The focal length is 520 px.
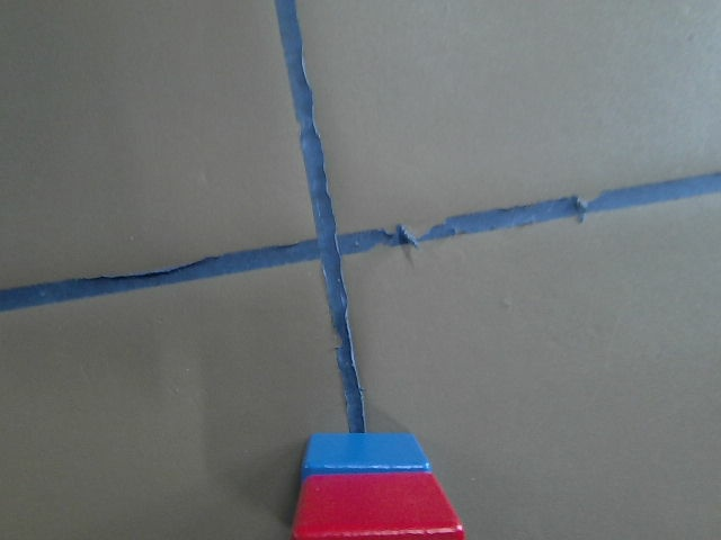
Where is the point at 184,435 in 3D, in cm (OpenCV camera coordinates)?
(-8.2, 7.6, 24.2)

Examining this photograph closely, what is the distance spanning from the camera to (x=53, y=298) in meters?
0.24

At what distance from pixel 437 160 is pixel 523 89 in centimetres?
5.7

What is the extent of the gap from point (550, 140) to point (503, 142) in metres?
0.02

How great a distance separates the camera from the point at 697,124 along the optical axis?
0.879 feet

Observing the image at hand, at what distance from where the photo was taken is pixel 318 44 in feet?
0.85

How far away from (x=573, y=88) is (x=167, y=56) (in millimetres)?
203

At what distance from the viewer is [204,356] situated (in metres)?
0.24

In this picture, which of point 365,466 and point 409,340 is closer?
point 365,466

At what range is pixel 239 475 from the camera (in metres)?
0.24

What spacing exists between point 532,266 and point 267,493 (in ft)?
0.55

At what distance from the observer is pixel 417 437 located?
0.815 feet

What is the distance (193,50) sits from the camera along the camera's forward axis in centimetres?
25.5

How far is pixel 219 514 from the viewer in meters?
0.24

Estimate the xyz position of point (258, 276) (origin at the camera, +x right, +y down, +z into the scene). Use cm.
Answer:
(-4.9, 0.2, 25.0)

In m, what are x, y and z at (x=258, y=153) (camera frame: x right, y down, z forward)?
(-0.050, -0.058, 0.254)

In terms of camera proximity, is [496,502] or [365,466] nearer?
[365,466]

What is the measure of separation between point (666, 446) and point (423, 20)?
0.795 ft

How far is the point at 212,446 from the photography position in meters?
0.24

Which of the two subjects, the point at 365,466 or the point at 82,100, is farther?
the point at 82,100

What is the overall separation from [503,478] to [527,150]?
16.1cm
